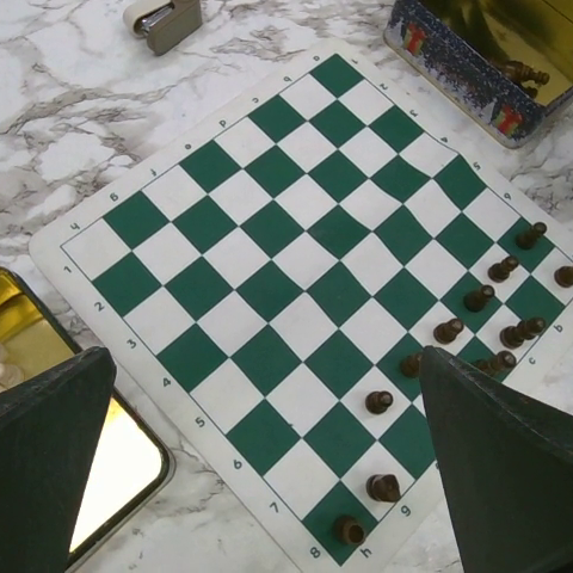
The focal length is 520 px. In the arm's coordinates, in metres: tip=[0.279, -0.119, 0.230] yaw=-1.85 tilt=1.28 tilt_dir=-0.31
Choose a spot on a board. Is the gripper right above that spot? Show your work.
Board: pixel (265, 265)
Where the gripper would land: (248, 446)
Offset right in the picture ≈ 0.010 m
Offset up in the picture ≈ 0.132 m
Picture right, in the arm's axes = (cos(yaw), sin(yaw)) = (cos(-1.85), sin(-1.85)) = (-0.276, -0.961)
Picture up, in the arm's axes = (-sin(yaw), cos(yaw)) = (0.961, -0.276)
Move = offset right · picture right + offset up · picture up = 0.010 · (-0.276, -0.961) + 0.132 · (0.961, -0.276) = (0.124, -0.046) m
New position = tip + move = (0.279, -0.119) + (0.124, -0.046) = (0.403, -0.165) m
Distance to move = √(0.124² + (-0.046)²) = 0.132 m
Lined up (within 0.02 m)? 0.132 ≥ 0.02, so no
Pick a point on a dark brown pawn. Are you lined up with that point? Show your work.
Dark brown pawn: pixel (568, 273)
Where the gripper would land: (248, 446)
Offset right in the picture ≈ 0.248 m
Offset up in the picture ≈ 0.129 m
Picture right, in the arm's axes = (cos(yaw), sin(yaw)) = (cos(-1.85), sin(-1.85)) = (-0.276, -0.961)
Picture up, in the arm's axes = (-sin(yaw), cos(yaw)) = (0.961, -0.276)
Move = offset right · picture right + offset up · picture up = 0.248 · (-0.276, -0.961) + 0.129 · (0.961, -0.276) = (0.056, -0.274) m
New position = tip + move = (0.279, -0.119) + (0.056, -0.274) = (0.335, -0.393) m
Distance to move = √(0.056² + (-0.274)²) = 0.280 m
Lined up (within 0.02 m)? 0.280 ≥ 0.02, so no
